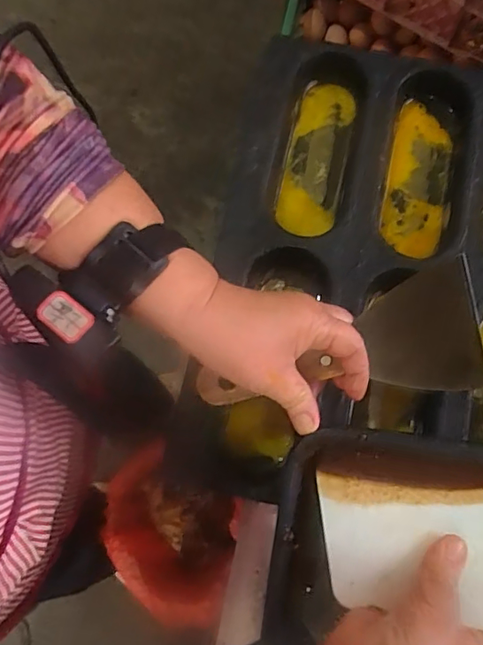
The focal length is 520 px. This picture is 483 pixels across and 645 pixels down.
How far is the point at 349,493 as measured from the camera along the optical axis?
346mm

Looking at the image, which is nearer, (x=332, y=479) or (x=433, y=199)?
(x=332, y=479)

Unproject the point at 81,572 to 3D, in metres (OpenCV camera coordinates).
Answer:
(-0.275, 0.439, 0.985)

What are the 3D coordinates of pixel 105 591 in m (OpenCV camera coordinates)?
(-0.272, 0.551, 1.148)

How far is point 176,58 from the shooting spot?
4.694 ft

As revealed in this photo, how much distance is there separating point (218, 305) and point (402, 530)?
0.19 metres

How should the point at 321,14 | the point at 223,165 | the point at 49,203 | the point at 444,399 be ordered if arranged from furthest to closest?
the point at 223,165, the point at 321,14, the point at 444,399, the point at 49,203

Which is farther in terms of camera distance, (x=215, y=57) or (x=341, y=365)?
(x=215, y=57)

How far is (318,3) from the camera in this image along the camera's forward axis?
798 millimetres

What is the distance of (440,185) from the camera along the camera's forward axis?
45.1 cm

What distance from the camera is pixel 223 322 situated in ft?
1.00

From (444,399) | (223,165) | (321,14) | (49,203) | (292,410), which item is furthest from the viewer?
(223,165)

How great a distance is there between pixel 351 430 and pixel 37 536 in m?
0.24

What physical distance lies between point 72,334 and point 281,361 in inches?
4.76

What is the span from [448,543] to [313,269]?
0.713 ft

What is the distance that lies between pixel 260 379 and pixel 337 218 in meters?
0.20

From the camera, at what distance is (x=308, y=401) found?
0.34m

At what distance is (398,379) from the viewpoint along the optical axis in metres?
0.35

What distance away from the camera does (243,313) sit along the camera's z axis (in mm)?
305

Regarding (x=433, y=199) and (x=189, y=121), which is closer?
(x=433, y=199)

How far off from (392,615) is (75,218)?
0.29 metres

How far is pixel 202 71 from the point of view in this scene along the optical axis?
55.84 inches

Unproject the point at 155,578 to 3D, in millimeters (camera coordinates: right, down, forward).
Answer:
(-134, 410, 886)
